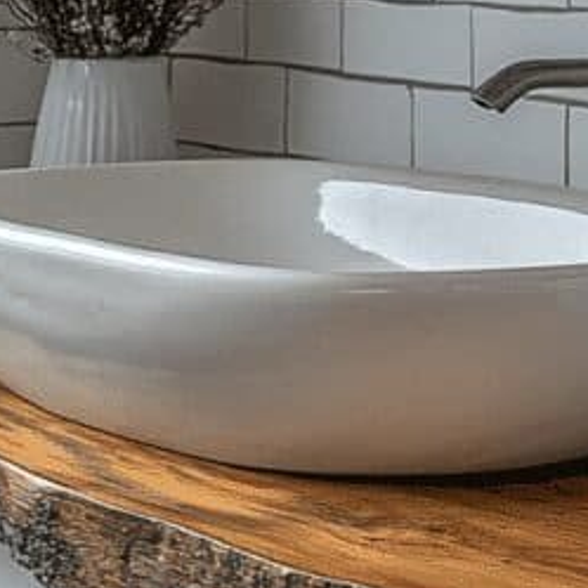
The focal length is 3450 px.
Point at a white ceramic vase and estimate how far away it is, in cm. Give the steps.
Pixel: (102, 114)
Edges: (36, 128), (171, 98)
Apparent span = sqrt((171 - 36)**2 + (128 - 98)**2) = 138 px
Actual span ~ 10.1 cm
Distance from the camera = focal length * actual span / apparent span = 3450 * 10.1 / 138 = 252.5 cm
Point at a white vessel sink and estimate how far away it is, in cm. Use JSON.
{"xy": [338, 305], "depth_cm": 179.8}
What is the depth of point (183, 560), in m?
1.784
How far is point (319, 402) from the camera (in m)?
1.838
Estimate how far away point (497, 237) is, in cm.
217.5
